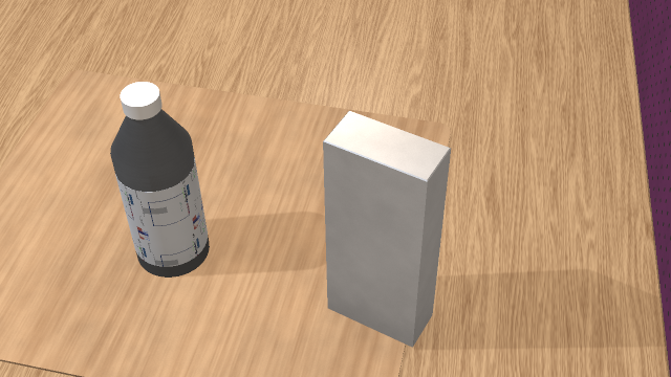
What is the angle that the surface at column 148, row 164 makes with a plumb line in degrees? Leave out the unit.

28

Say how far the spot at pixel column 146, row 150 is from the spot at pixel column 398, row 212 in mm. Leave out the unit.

206

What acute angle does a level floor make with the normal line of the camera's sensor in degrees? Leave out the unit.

46

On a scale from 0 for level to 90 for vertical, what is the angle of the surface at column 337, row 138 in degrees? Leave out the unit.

1

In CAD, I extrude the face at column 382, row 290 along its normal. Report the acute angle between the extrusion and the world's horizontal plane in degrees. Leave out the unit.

0

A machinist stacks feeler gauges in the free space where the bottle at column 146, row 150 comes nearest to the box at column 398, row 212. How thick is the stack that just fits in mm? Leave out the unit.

123

